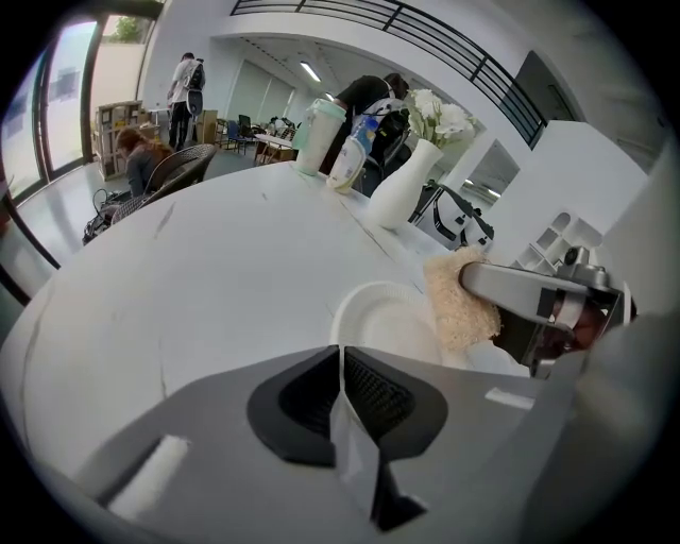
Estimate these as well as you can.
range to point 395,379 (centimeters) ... 6.1
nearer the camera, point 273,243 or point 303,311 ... point 303,311
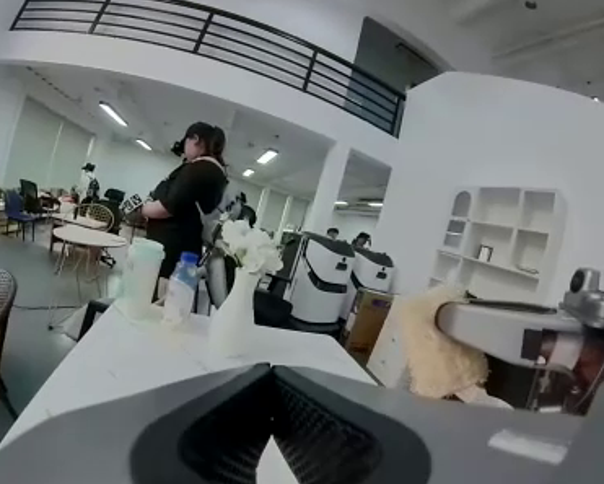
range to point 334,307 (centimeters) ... 247.8
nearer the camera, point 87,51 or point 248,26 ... point 87,51
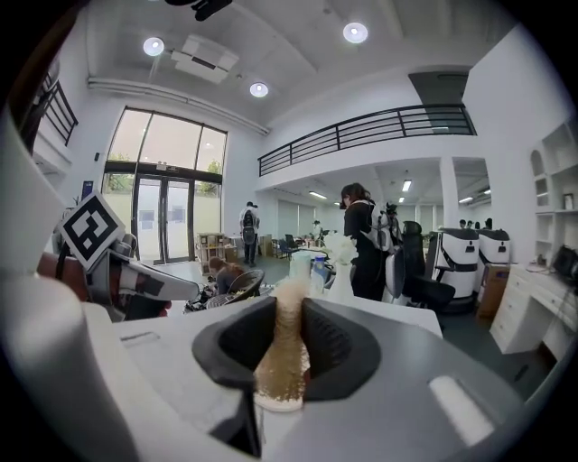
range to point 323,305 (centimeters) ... 8.8
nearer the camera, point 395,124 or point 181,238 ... point 395,124
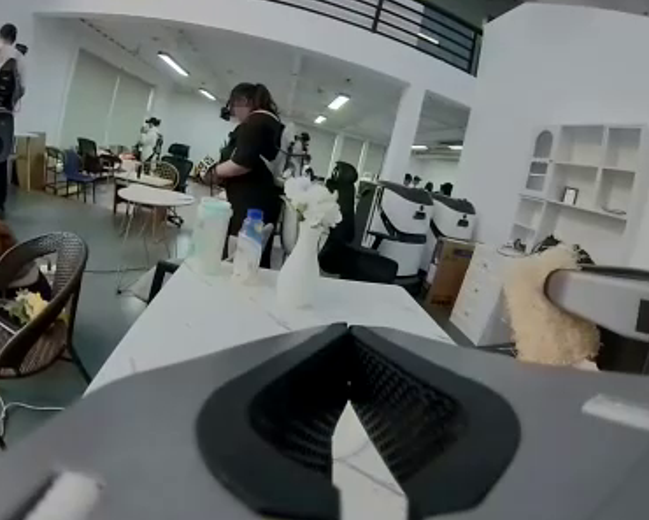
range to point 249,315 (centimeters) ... 58.6
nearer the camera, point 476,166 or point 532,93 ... point 532,93
